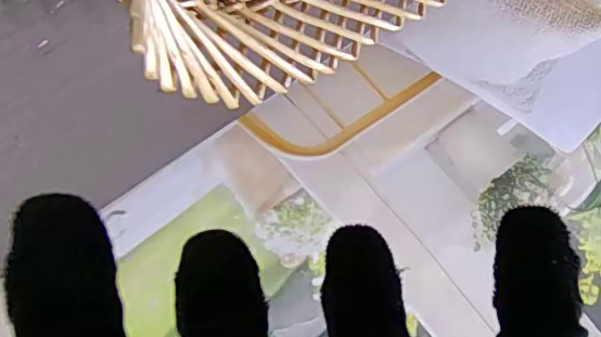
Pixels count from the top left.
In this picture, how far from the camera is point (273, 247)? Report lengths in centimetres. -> 48.7 cm
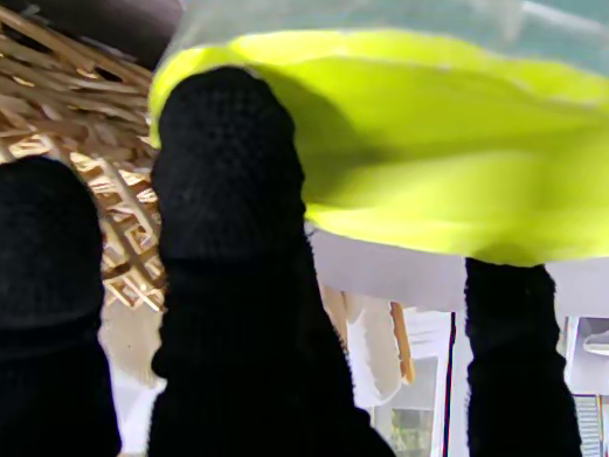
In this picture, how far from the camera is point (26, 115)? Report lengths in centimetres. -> 16.5 cm
